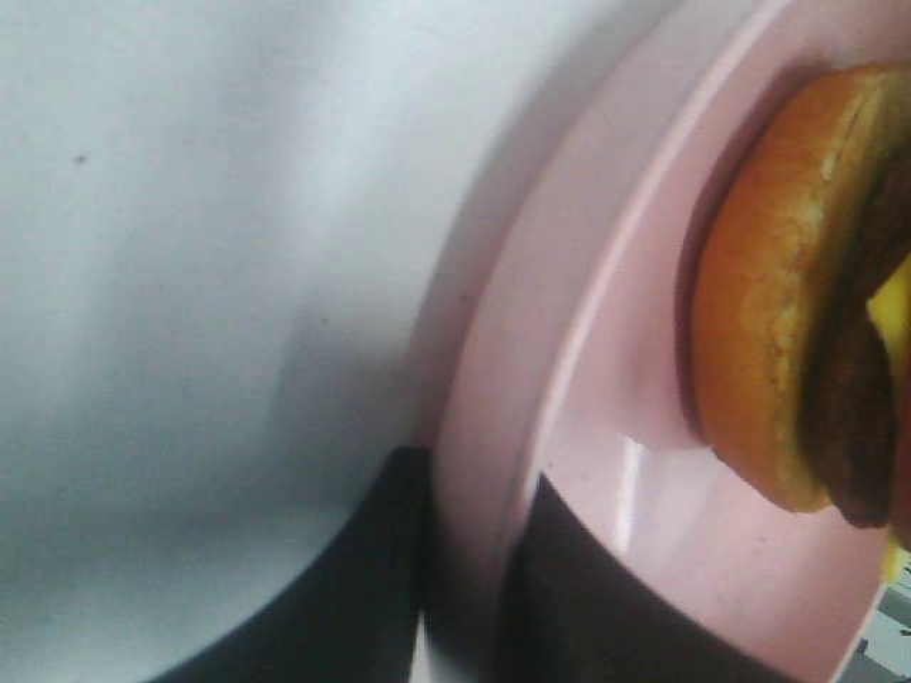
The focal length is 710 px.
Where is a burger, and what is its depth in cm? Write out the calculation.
Pixel: (790, 299)
Opposite edges: (799, 90), (799, 511)
Span in the image = 511 - 90 = 421 px
Real span ≈ 8.6 cm
Distance from the camera = focal length · real span / span in the image = 710 · 8.6 / 421 = 14.5 cm
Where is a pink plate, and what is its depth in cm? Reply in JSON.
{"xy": [627, 426], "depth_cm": 15.1}
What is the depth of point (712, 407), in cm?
15.3
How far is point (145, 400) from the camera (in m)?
0.09
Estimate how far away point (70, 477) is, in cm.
8.6
